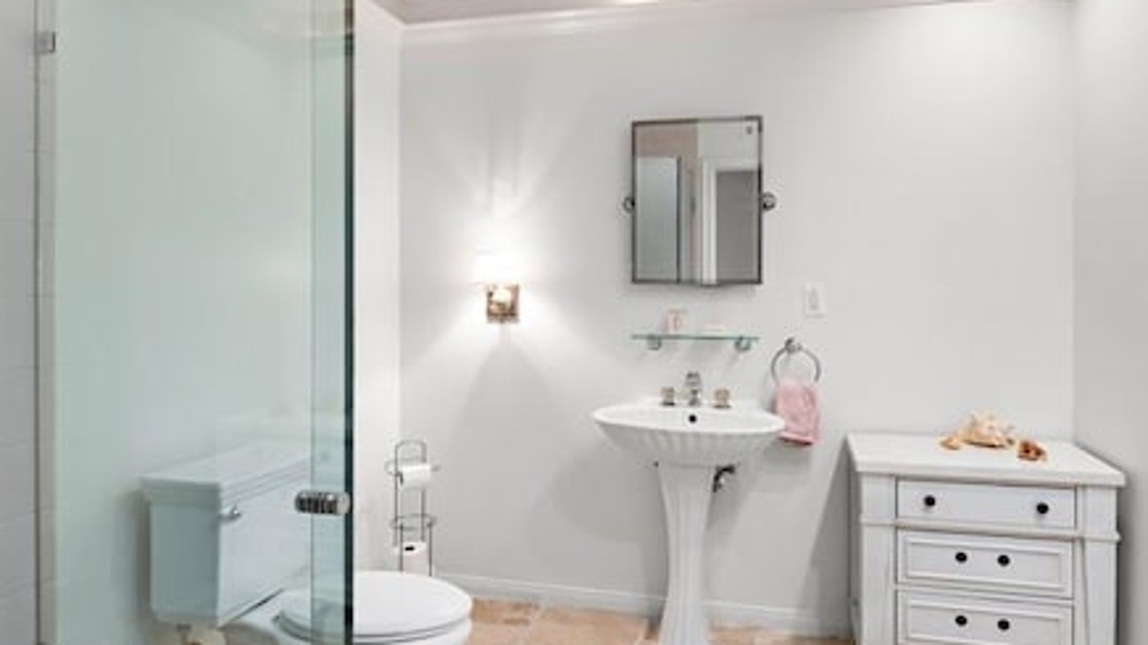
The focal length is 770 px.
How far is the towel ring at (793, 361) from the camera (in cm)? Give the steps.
Endpoints: (769, 364), (822, 364)
Actual span ~ 19.4 cm
Span in pixels = 822 - 769 = 53 px
Distance = focal length * actual span / span in pixels = 770 * 19.4 / 53 = 281.8 cm
